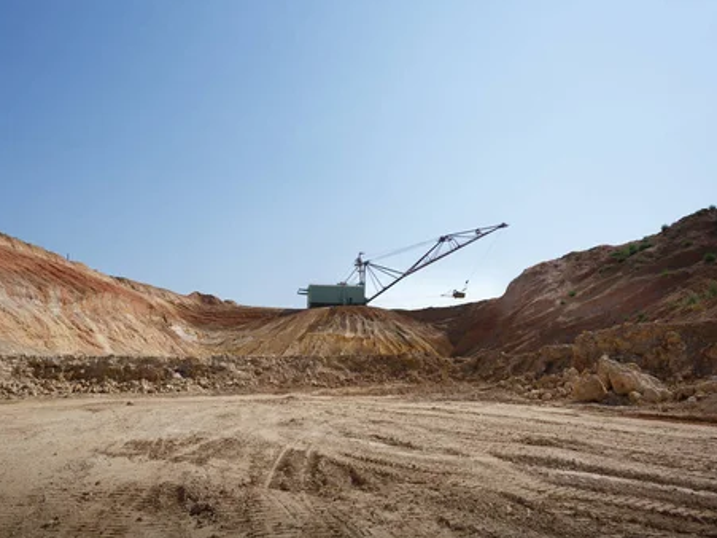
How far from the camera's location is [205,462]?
771 cm

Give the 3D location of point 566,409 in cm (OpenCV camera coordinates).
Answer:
(543, 369, 1383)

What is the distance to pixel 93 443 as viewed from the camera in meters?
9.39

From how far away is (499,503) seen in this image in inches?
213

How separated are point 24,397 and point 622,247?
40941 millimetres

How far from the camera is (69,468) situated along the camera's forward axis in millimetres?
7214

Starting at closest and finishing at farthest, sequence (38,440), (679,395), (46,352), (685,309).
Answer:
(38,440)
(679,395)
(685,309)
(46,352)

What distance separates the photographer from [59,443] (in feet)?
30.8

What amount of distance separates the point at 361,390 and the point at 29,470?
17.3 meters

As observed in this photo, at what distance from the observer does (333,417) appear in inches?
518

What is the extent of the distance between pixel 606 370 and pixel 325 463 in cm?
1090

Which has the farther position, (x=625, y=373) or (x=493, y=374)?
(x=493, y=374)

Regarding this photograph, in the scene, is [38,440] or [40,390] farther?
[40,390]

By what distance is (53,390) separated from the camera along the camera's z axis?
2019 cm

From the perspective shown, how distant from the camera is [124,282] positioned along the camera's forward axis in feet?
162

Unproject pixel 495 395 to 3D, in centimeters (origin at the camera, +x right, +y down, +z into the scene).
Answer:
(483, 449, 1869)

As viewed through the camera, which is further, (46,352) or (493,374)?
(46,352)

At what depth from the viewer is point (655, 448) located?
8035mm

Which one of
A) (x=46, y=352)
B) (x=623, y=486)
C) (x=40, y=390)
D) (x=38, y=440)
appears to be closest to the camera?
(x=623, y=486)

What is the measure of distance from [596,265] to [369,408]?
32.1 meters

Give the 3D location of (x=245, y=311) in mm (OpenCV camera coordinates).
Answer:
(-11601, 4361, 53483)

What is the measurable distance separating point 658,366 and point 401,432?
10.5 metres

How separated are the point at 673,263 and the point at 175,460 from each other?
35051 mm
